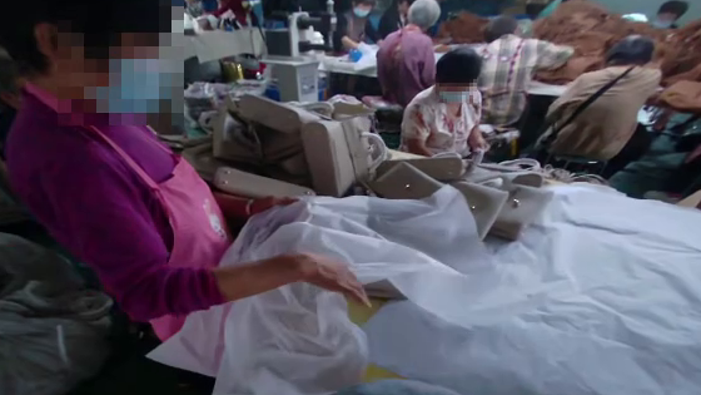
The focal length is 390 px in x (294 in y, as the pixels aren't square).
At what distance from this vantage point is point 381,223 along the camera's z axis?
0.947m

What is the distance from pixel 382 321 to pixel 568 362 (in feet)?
1.163

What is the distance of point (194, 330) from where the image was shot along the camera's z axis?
0.689 m

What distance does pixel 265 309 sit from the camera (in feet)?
2.141

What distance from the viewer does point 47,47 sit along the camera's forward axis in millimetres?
515

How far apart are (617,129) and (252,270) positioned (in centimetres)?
246.4

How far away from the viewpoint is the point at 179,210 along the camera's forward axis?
0.657 meters

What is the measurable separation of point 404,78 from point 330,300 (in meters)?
2.468

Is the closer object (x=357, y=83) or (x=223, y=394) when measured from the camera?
(x=223, y=394)

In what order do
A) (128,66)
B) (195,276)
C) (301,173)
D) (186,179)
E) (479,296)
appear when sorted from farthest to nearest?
(301,173)
(479,296)
(186,179)
(128,66)
(195,276)

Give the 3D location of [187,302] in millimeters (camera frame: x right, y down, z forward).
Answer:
(-225, 188, 496)

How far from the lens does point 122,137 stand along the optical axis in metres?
0.638

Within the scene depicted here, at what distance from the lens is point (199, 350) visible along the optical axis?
0.684 m

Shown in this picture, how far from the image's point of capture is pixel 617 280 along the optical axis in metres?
0.942

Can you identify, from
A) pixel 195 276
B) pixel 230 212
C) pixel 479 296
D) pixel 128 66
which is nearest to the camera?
pixel 195 276

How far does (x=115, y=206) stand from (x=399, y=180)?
0.734 m

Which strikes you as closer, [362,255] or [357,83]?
[362,255]

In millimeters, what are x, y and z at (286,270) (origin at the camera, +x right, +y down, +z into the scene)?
(-93, 138, 541)

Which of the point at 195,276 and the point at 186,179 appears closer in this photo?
the point at 195,276

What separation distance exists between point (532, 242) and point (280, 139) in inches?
30.46

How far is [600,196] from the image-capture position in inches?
52.59

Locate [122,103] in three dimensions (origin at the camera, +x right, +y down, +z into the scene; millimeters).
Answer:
(-319, -168, 576)

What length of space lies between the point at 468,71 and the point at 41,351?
2.209 meters
